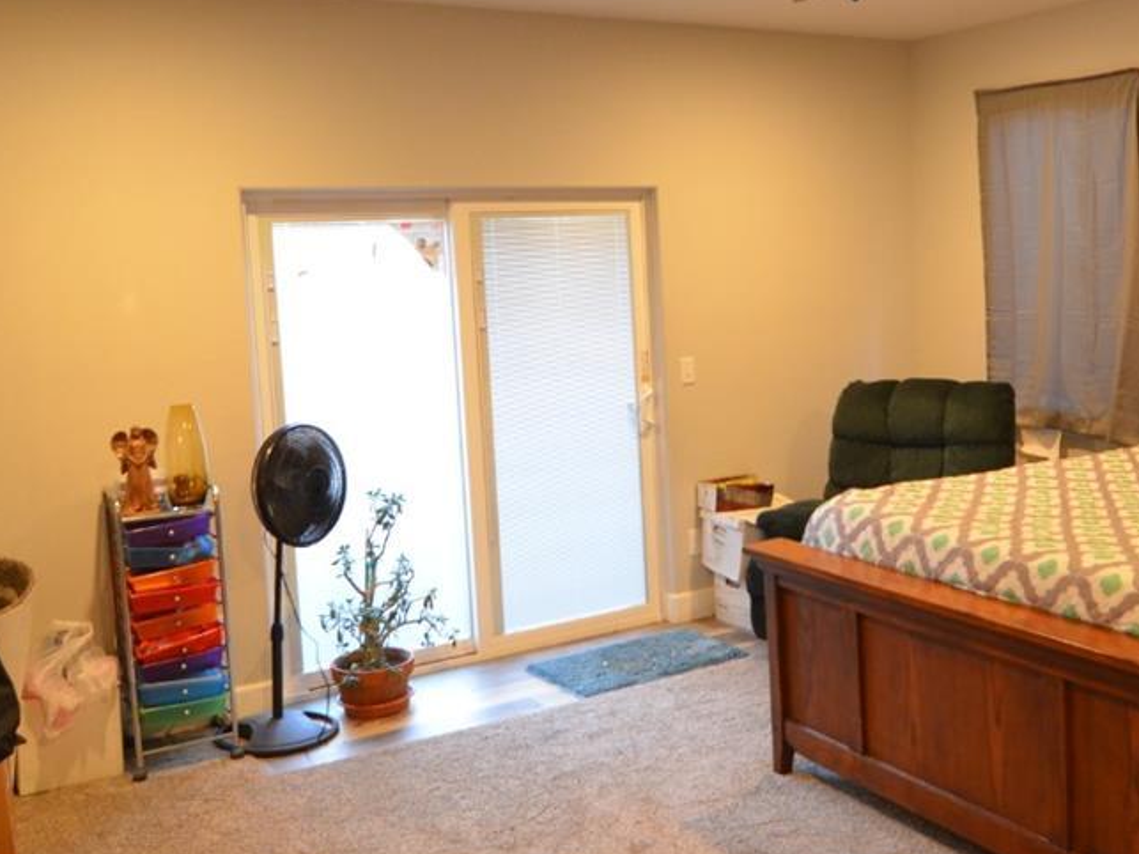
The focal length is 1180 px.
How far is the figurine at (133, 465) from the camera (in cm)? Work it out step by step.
Edge pixels: (132, 426), (142, 513)
Real span ≈ 30.3 cm
Span in pixels = √((142 − 132)² + (513 − 426)²) = 88 px
Depth = focal length × real span / span in pixels = 1180 × 30.3 / 88 = 406.3 cm
